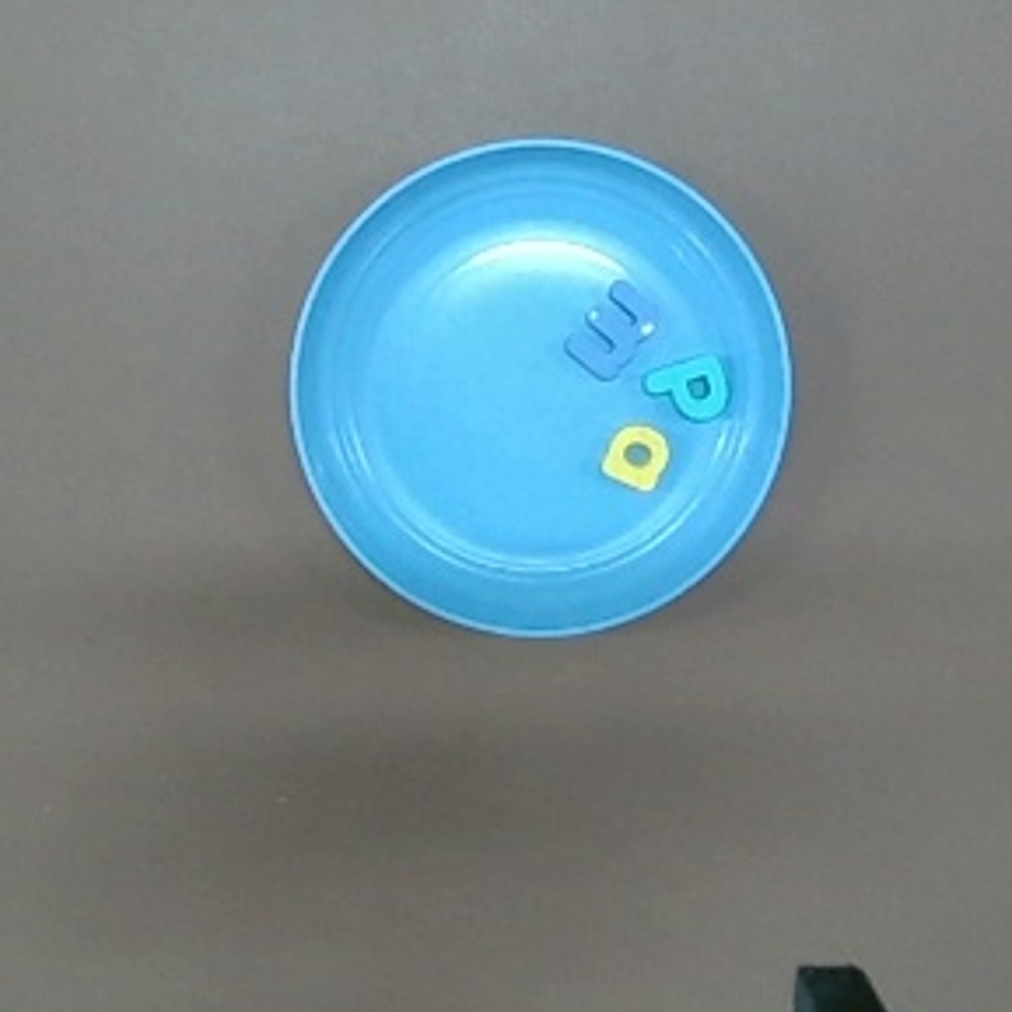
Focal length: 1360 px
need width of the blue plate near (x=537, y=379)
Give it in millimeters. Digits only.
196
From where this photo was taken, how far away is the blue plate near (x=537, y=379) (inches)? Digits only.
22
